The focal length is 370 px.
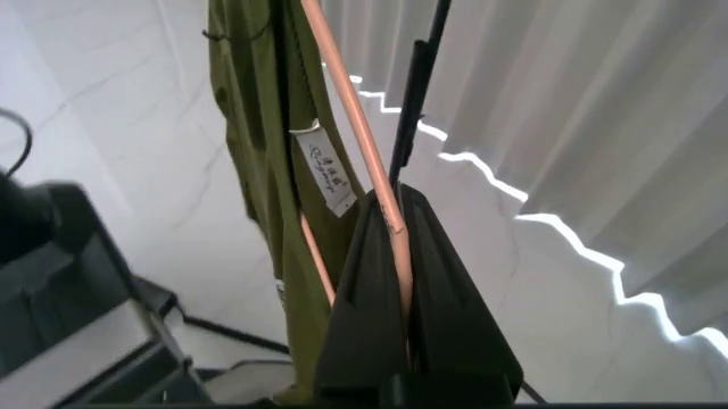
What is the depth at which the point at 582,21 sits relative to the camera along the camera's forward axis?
101.5 cm

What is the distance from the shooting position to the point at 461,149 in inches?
61.34

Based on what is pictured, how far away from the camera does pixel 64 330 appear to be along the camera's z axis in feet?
1.127

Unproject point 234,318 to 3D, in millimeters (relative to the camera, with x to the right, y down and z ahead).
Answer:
(-359, 323, 1038)

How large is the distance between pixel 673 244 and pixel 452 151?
2.668 feet

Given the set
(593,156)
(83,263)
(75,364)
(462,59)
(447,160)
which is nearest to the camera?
(75,364)

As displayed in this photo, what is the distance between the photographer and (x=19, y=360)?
0.326 meters

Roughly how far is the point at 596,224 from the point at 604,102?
0.427 meters

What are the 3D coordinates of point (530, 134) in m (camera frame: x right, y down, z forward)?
(0.600, -0.250, 1.298)

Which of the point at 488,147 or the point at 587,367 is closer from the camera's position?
the point at 587,367

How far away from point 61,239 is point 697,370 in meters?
1.560

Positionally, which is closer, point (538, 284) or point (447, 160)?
point (538, 284)

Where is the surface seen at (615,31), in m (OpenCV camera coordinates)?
(0.679, -0.464, 0.966)

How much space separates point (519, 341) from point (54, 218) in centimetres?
114.2

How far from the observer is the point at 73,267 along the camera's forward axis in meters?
0.383

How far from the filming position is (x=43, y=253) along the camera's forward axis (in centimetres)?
38.6

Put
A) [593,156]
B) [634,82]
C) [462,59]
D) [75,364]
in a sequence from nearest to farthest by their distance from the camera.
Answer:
[75,364] → [634,82] → [593,156] → [462,59]

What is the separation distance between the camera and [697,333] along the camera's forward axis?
3.660 ft

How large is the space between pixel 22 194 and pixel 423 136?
1.457m

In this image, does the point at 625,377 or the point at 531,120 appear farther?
the point at 531,120

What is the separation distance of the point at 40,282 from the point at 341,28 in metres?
1.696

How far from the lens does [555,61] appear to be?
112.3cm

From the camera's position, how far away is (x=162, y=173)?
1334mm
